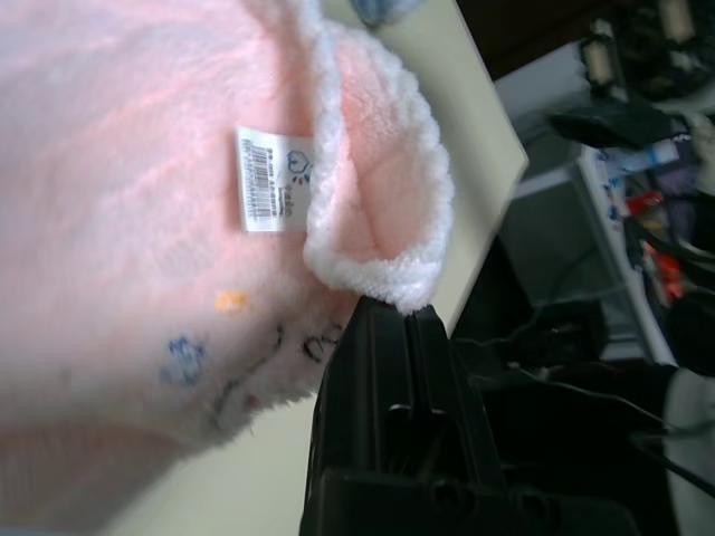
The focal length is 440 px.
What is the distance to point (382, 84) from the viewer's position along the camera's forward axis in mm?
151

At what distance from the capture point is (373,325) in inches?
4.08

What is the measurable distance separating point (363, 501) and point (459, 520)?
13mm

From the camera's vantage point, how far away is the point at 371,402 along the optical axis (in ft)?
0.284

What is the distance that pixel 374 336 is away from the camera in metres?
0.100

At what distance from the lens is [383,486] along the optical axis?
6.0 centimetres

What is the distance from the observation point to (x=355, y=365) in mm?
94

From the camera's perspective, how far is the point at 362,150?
0.477 feet

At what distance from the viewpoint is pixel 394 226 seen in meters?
0.136

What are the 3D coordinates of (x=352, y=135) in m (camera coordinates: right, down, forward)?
(-0.002, -0.045, 0.146)

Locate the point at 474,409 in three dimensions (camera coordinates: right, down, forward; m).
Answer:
(0.023, 0.028, 0.088)

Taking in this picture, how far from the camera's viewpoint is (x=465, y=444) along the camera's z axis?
81 millimetres

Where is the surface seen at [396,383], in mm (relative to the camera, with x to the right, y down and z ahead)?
(8, 23, 91)
